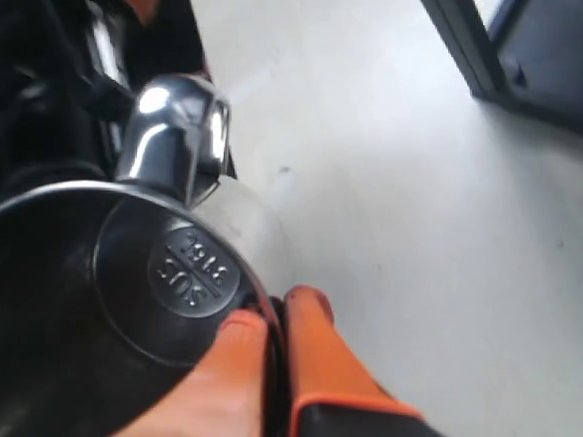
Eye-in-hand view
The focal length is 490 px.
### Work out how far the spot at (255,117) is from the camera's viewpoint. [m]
0.431 meters

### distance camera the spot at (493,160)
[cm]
30.9 centimeters

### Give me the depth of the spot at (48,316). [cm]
14.3 centimeters

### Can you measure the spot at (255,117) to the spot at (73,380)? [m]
0.318 meters

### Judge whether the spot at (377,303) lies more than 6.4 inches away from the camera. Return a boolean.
True

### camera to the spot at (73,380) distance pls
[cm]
14.6 centimeters

